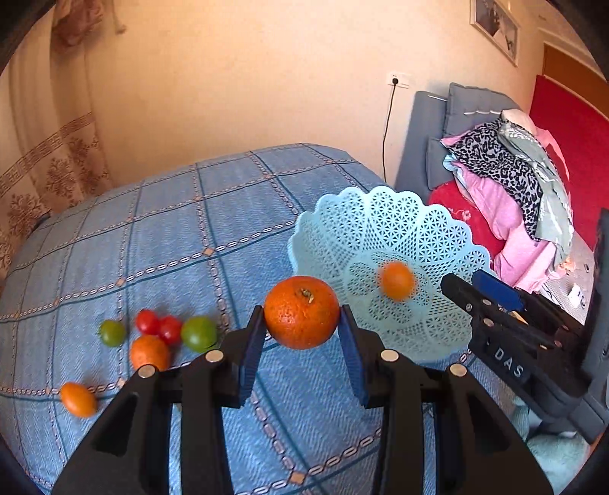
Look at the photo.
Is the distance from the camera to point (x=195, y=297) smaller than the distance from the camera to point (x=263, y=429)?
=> no
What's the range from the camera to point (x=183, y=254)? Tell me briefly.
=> Looking through the camera, point (x=183, y=254) is about 0.263 m away.
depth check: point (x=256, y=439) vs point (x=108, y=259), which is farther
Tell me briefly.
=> Of point (x=256, y=439) and point (x=108, y=259), the camera is farther from point (x=108, y=259).
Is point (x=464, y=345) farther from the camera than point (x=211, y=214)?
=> no
